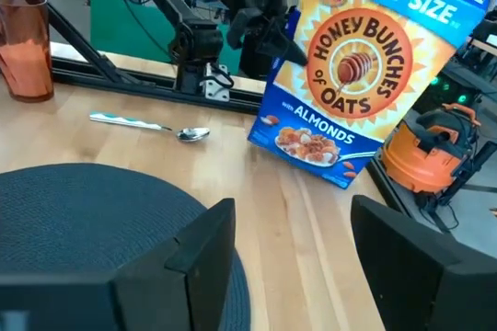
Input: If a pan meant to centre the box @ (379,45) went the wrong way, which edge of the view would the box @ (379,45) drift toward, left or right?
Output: right
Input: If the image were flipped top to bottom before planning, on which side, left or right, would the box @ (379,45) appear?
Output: right
